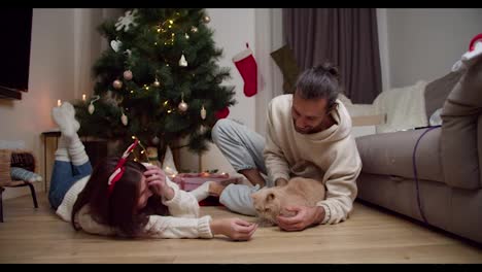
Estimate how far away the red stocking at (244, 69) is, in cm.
272.3
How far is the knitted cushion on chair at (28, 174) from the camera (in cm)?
143.9
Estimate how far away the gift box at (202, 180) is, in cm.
173.6
